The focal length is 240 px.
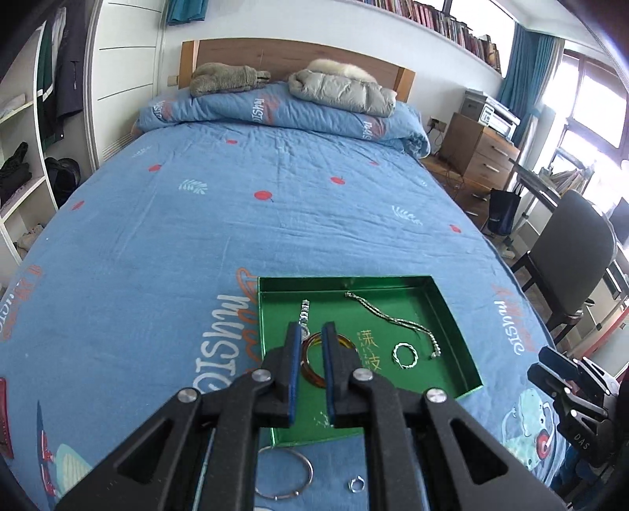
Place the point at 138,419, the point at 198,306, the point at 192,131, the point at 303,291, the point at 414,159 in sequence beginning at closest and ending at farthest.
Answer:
the point at 138,419 → the point at 198,306 → the point at 303,291 → the point at 192,131 → the point at 414,159

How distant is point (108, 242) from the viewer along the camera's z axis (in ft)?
1.161

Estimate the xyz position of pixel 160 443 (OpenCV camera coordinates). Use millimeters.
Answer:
(-44, 52, 45)

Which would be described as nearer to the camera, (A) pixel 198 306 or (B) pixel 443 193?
(A) pixel 198 306

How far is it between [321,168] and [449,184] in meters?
1.184

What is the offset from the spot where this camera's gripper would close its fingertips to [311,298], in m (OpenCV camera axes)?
(0.001, 0.015, 0.226)

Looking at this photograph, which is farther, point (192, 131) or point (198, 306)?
point (192, 131)

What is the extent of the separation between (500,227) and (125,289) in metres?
1.987

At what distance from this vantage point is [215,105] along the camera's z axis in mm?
900

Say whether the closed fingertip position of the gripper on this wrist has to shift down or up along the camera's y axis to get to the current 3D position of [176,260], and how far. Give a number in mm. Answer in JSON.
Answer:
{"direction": "up", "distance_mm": 42}

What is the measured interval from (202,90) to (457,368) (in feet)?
4.471

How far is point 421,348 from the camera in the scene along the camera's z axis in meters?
0.325

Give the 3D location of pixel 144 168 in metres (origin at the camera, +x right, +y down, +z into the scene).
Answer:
(-0.520, -0.302, 0.574)

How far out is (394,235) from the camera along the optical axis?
54.0cm

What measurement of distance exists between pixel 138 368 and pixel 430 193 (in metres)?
0.996

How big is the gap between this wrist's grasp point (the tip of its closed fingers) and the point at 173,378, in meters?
0.220

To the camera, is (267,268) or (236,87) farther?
(236,87)

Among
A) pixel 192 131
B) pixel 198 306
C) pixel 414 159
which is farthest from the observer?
pixel 414 159

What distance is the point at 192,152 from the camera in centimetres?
67.9

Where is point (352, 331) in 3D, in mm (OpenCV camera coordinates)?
(57, 94, 329)

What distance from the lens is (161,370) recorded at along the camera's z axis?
235mm

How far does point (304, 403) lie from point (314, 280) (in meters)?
0.174

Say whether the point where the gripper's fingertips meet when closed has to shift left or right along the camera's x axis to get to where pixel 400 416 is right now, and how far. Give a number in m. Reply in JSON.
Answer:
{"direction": "right", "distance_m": 0.026}

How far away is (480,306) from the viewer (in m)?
0.420

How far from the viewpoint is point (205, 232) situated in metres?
0.419

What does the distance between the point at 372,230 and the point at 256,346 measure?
368mm

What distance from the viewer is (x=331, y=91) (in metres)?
0.923
